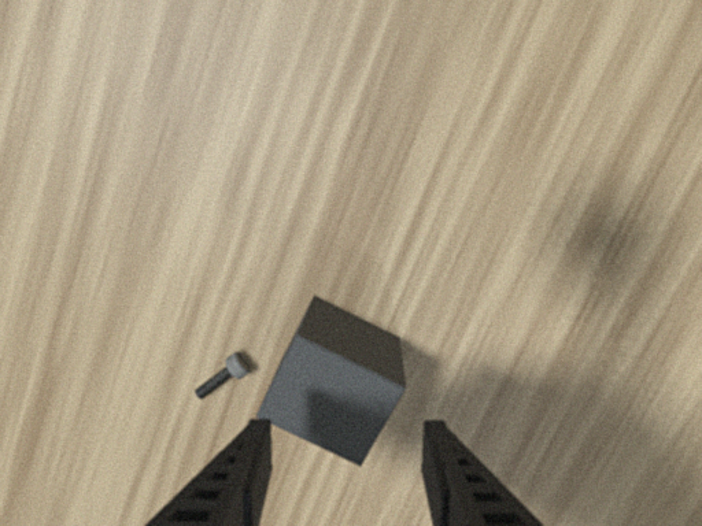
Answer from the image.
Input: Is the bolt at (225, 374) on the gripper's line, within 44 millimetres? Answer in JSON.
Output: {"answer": false}
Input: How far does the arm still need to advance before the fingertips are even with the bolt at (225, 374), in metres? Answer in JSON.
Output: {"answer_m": 0.08}
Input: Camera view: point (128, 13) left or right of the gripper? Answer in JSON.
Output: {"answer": "left"}
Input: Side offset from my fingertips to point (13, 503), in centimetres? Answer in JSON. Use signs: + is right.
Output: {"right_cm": -17}
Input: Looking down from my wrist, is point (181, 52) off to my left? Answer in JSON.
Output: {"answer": true}
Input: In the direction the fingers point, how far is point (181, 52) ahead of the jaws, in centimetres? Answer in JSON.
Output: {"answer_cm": 9}
